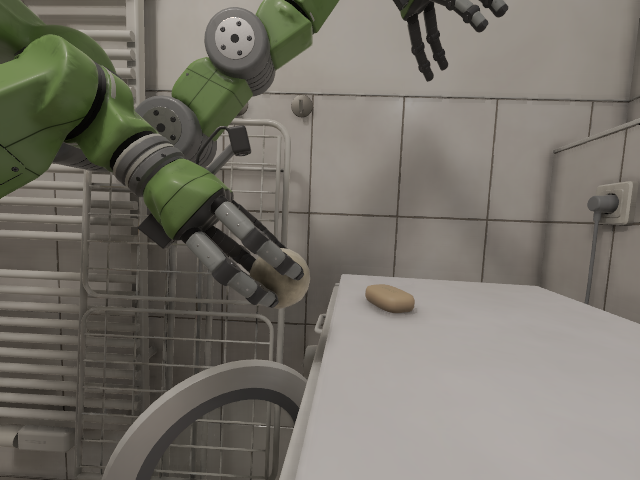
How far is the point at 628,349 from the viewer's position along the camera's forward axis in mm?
315

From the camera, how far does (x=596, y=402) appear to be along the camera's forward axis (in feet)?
0.71

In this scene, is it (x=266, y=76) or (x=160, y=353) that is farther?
(x=160, y=353)

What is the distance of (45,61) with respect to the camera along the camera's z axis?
0.22 meters

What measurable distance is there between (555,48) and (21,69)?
1.07 metres

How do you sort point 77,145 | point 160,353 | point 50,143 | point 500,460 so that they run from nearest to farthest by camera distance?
1. point 500,460
2. point 50,143
3. point 77,145
4. point 160,353

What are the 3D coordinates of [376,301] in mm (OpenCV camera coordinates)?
(86, 94, 424)

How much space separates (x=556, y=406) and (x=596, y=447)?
39 mm

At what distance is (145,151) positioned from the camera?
0.24 metres

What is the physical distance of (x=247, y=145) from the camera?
272 mm

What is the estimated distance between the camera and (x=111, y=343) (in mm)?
748

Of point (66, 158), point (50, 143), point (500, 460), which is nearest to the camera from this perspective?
point (500, 460)

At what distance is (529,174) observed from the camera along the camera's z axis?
760mm

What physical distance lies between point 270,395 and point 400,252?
491 mm

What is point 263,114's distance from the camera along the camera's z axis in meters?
0.77

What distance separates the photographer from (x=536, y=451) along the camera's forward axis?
0.552ft

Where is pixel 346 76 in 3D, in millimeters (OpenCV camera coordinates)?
(73, -448, 758)

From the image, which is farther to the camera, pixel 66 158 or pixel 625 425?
pixel 66 158

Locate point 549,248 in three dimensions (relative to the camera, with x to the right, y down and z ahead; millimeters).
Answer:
(624, 23, 752)

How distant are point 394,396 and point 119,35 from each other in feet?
3.13

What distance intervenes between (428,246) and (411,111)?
0.38 meters

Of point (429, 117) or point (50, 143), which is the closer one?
point (50, 143)

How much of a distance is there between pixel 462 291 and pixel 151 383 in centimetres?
92.1
